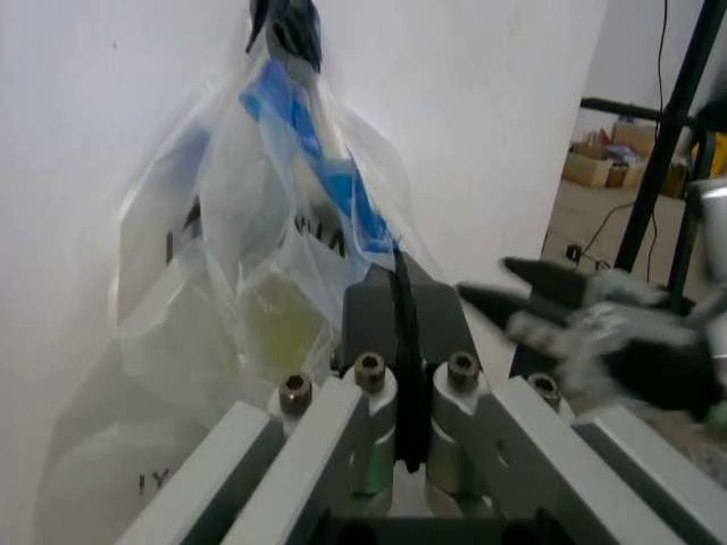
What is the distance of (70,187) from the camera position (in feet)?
0.975

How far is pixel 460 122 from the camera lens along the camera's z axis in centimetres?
48.3

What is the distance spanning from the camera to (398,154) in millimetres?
432

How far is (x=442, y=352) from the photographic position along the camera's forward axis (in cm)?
9.0

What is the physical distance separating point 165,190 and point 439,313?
0.902 ft

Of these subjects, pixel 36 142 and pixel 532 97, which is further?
pixel 532 97

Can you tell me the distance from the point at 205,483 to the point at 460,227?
0.515 metres

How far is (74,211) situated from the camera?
30.2cm

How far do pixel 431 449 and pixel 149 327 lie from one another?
0.303m

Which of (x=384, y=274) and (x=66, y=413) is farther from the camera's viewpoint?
(x=66, y=413)

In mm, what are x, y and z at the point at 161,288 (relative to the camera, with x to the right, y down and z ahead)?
(-172, 9, 313)

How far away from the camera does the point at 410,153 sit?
45.7 centimetres

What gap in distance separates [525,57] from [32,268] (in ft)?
1.906

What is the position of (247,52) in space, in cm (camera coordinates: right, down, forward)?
(-10.1, -14.5, 32.1)

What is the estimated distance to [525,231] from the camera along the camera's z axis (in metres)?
0.629

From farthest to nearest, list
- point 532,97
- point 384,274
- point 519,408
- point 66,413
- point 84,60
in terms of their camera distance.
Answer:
point 532,97, point 66,413, point 84,60, point 384,274, point 519,408

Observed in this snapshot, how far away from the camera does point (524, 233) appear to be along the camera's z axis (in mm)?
628

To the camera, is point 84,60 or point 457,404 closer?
point 457,404

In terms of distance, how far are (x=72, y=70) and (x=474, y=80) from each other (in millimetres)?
420

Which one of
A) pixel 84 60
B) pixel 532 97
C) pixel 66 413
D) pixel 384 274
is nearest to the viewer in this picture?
pixel 384 274

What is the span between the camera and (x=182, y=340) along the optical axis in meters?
0.328

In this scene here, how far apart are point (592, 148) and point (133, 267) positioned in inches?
151.06

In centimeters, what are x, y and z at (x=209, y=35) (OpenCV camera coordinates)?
(-13.1, -15.3, 31.3)
